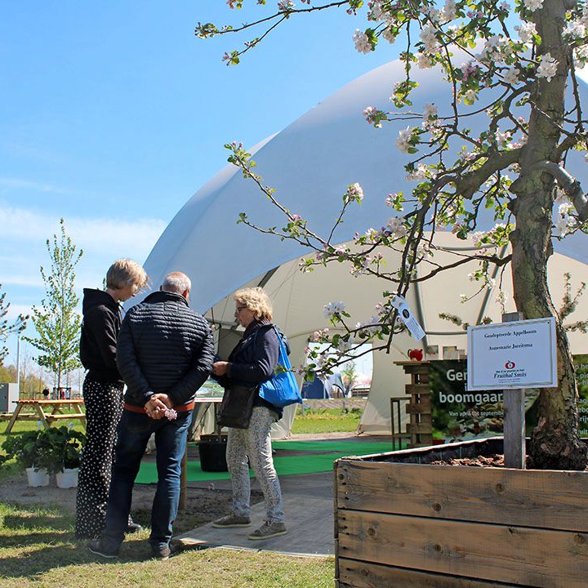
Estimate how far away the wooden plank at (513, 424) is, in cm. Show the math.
Edge pixels: (513, 389), (515, 468)
Real size: about 26.8 cm
Apparent size = sqrt((515 - 513)^2 + (468 - 389)^2) = 79 px
Focal length: about 720 px
Depth = focal length * real size / apparent size = 720 * 26.8 / 79 = 244.3 cm
